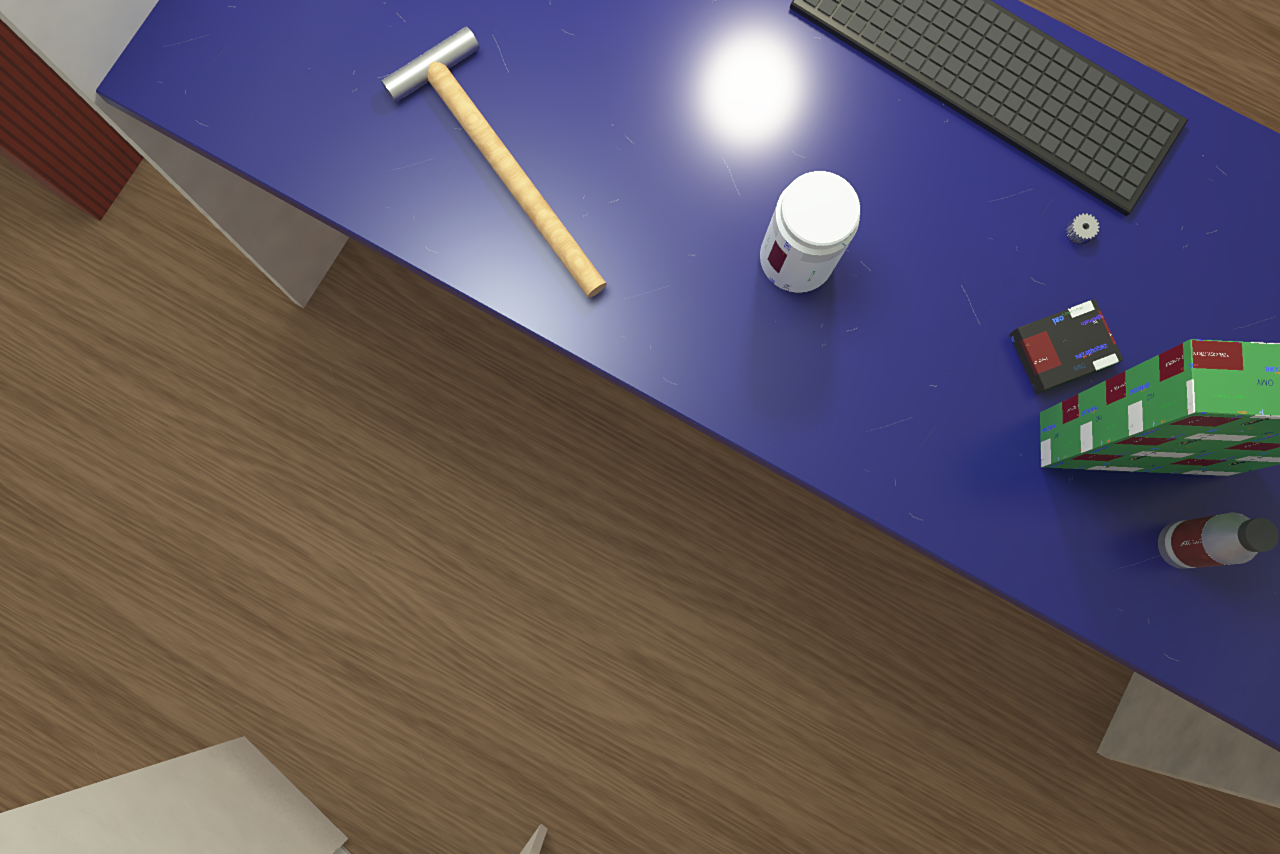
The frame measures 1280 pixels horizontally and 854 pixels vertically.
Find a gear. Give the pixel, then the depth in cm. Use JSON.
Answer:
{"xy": [1082, 229], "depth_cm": 116.0}

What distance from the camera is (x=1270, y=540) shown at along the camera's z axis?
980 mm

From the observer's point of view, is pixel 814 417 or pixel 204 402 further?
pixel 204 402

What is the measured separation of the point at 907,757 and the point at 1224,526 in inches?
38.76

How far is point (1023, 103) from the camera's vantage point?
3.902 ft

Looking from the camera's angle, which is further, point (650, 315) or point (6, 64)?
point (6, 64)

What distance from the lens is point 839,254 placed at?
1.06 meters

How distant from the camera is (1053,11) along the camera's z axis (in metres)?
2.12

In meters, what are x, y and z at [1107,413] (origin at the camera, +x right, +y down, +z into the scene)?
(0.421, -0.012, 0.982)

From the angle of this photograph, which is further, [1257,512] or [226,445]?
[226,445]

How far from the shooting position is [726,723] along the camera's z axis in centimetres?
187.6

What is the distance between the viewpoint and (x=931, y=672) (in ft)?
6.22

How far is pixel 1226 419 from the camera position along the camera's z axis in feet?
2.79

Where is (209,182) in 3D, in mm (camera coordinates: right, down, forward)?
(-587, -334, 1488)

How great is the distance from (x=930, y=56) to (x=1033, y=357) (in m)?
0.35

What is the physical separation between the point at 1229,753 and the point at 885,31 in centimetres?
108.9

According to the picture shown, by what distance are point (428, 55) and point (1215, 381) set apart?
83.3 cm

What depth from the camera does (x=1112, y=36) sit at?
2111mm

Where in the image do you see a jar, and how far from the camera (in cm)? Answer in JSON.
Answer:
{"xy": [809, 231], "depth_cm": 102.0}
